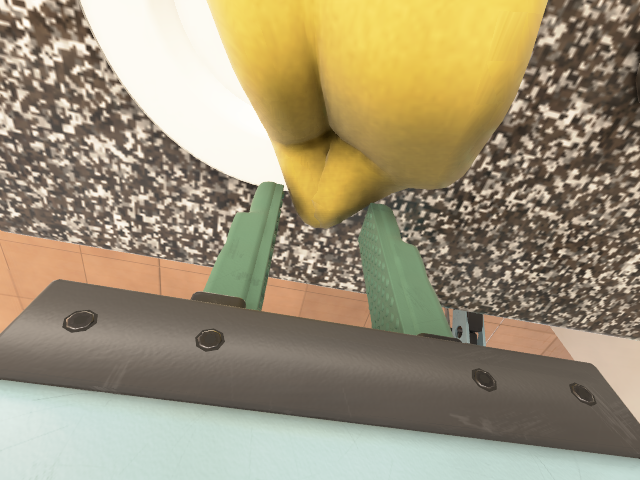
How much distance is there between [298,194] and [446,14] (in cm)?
8.2

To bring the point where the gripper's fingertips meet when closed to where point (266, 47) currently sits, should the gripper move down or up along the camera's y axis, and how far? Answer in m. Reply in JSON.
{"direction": "up", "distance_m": 0.038}

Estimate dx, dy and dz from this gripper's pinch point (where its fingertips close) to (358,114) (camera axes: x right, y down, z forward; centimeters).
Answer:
(1.0, -2.5, -5.2)

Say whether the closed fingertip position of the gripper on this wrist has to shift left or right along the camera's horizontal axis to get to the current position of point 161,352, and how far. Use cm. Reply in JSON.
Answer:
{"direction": "left", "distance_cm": 2.6}

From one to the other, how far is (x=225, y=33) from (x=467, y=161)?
0.267 feet

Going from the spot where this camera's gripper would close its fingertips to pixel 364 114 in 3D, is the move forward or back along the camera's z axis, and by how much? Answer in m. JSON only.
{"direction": "back", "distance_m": 0.054}

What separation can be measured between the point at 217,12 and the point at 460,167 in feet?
0.28

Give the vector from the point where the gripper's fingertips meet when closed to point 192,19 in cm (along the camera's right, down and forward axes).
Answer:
(-8.2, -12.7, 6.4)

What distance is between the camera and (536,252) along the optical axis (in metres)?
0.32

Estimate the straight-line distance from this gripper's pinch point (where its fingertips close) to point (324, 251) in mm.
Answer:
170

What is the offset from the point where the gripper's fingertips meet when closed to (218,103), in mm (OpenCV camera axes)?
(-71, -82, 85)

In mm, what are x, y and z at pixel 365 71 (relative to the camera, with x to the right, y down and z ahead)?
(12, -43, 87)

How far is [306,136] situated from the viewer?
0.13 m

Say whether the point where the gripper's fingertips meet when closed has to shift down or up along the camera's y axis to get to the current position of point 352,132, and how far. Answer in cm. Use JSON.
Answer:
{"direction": "up", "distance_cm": 2.4}

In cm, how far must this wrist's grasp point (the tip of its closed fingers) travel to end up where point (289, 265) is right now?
18.4

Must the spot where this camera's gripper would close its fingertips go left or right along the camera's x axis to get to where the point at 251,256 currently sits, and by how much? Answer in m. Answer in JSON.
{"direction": "left", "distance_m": 0.021}

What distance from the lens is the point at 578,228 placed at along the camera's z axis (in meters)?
0.31

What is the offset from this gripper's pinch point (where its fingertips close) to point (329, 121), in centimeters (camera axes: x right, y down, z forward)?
(0.2, -3.0, -3.1)

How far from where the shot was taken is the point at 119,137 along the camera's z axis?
263 mm

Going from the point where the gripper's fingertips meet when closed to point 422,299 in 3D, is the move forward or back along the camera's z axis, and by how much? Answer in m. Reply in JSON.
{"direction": "back", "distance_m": 0.053}
